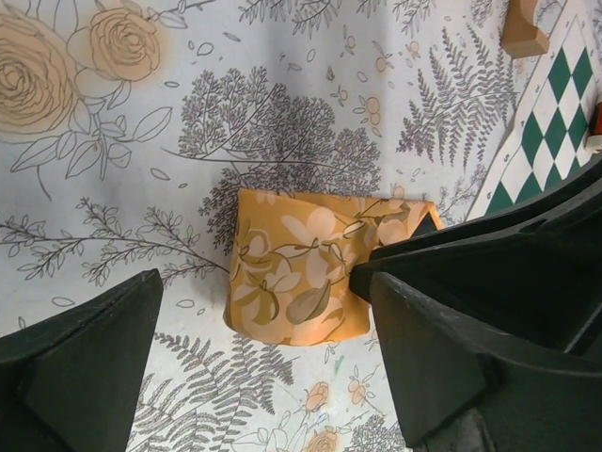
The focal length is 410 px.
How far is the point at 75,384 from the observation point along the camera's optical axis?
0.083 meters

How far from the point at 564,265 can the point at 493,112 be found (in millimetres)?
226

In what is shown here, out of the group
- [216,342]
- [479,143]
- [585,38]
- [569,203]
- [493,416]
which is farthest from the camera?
[585,38]

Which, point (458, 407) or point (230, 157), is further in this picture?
point (230, 157)

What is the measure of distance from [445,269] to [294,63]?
4.75 inches

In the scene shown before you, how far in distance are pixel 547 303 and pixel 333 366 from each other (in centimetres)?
14.0

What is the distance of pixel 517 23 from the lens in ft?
1.036

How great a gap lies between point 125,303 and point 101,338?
1.7 cm

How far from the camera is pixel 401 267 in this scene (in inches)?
6.66

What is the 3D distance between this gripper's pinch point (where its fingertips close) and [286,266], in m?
0.016

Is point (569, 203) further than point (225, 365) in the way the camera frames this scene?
No

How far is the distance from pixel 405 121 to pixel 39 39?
0.665 ft

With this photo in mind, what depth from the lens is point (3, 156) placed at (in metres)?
0.129

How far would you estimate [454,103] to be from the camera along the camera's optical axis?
11.56 inches

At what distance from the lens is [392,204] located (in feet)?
0.850

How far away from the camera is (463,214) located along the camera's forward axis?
0.321 metres

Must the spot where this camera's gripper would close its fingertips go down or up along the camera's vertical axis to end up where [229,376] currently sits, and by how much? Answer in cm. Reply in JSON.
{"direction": "down", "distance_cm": 5.6}

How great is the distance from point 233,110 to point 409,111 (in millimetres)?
129

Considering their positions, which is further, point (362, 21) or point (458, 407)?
point (362, 21)

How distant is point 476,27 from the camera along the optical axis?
297 millimetres

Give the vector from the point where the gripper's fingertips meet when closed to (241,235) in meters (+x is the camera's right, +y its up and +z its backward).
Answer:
(-0.011, 0.016, -0.018)

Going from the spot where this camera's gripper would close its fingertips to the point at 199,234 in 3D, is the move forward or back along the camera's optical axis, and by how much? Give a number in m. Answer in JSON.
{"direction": "forward", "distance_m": 0.033}

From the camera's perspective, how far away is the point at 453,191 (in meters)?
0.309

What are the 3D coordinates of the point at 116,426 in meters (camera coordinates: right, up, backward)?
(-0.050, -0.054, -0.105)

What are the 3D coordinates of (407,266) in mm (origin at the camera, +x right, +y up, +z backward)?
(43, -17, -167)

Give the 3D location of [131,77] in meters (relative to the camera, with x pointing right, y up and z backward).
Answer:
(-0.066, 0.058, -0.153)

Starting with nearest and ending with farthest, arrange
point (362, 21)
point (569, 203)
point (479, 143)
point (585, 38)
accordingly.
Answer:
1. point (569, 203)
2. point (362, 21)
3. point (479, 143)
4. point (585, 38)
